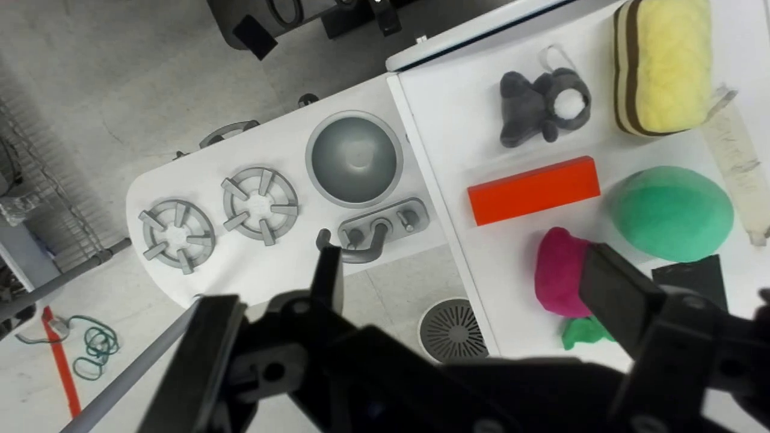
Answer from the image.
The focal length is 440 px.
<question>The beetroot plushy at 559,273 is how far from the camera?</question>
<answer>The depth is 12.5 in.</answer>
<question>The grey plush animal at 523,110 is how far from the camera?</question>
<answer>The depth is 11.6 in.</answer>
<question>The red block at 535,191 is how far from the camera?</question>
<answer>The depth is 12.8 in.</answer>
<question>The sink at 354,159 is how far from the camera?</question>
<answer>The depth is 30.0 in.</answer>
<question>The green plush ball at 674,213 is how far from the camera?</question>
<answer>The depth is 11.0 in.</answer>
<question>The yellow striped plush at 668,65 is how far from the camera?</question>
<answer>The depth is 10.4 in.</answer>
